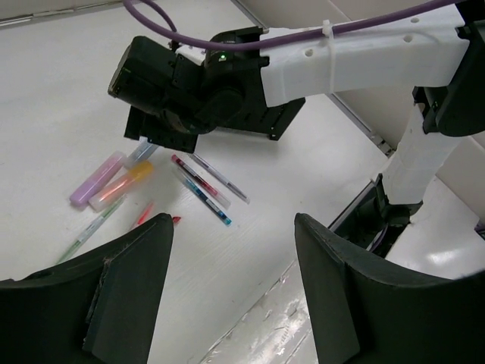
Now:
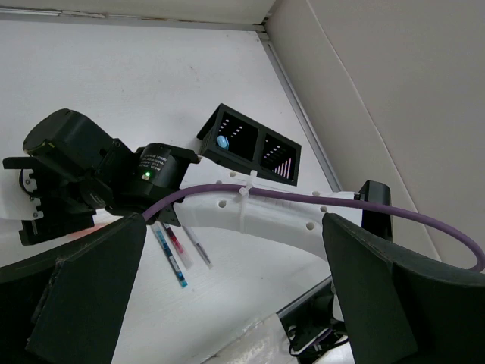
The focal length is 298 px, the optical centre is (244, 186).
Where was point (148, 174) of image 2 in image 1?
moved
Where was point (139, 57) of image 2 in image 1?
[118, 36]
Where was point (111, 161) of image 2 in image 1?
moved
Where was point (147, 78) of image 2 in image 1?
hidden
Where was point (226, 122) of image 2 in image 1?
hidden
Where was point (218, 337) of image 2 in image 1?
[278, 262]
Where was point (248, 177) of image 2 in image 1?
moved
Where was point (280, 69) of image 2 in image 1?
[253, 16]
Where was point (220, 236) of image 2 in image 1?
[248, 173]
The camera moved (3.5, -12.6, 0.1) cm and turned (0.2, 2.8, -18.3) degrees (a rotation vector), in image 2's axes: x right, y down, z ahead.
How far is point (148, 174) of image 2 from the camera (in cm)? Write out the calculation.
In image 1: it moved, so can't triangulate
Depth by eye ≈ 29.7 cm
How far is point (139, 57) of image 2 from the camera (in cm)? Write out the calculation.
In image 1: (118, 36)
Lens distortion: small
With the camera's turn undone = (118, 36) rotated by (-0.2, -2.8, 18.3) degrees = (156, 0)
Shift in y = 0 − 57 = -57 px
Pixels from centre = 0 − 186 = -186 px
Depth = (focal length × move down − pixels from centre × move ahead) / shift = (298 × (-12.6) − (-186) × 0.1) / (-57) = (-3754.8 − (-18.6)) / (-57) = -3736.2 / (-57) = 65.5 cm
